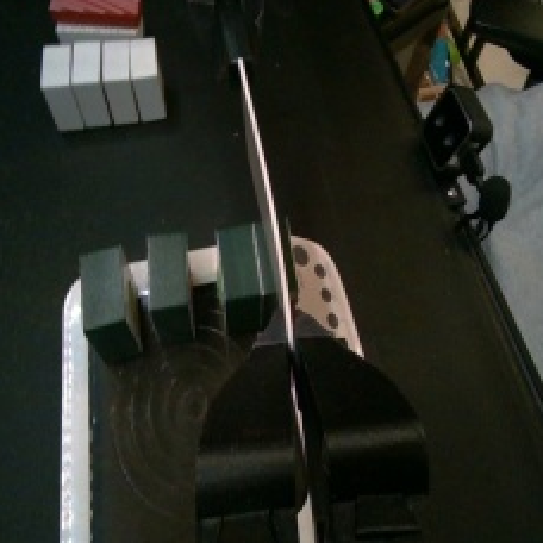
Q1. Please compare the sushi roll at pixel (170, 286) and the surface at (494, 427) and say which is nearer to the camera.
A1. The sushi roll at pixel (170, 286)

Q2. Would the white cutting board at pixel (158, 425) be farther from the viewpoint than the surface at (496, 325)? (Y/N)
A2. N

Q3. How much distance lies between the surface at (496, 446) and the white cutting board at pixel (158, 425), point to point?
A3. 9 inches

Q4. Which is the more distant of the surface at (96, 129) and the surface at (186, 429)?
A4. The surface at (96, 129)

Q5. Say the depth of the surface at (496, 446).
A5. 10 inches

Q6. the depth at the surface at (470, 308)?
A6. 12 inches

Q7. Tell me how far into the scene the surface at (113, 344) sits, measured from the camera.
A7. 8 inches

